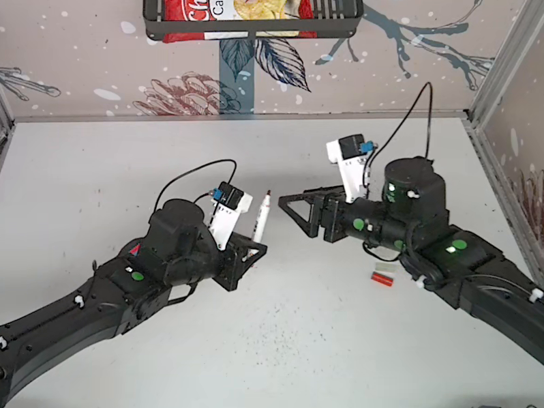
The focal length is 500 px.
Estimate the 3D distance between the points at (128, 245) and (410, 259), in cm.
35.7
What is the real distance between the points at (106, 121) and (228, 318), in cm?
62.0
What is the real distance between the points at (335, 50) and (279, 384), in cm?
72.2
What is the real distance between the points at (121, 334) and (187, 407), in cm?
29.4
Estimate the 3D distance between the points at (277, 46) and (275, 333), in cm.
62.4
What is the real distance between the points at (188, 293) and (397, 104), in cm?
80.5
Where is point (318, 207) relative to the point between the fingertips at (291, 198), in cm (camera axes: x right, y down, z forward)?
2.3, 0.6, -9.3
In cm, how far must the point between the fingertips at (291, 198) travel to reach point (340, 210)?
10.7
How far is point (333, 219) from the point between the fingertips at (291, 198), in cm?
11.3
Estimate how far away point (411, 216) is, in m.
0.606
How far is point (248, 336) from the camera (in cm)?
88.6
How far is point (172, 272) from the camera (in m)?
0.666
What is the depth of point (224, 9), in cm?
89.6
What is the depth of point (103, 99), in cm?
123.7
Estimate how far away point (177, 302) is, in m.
0.702
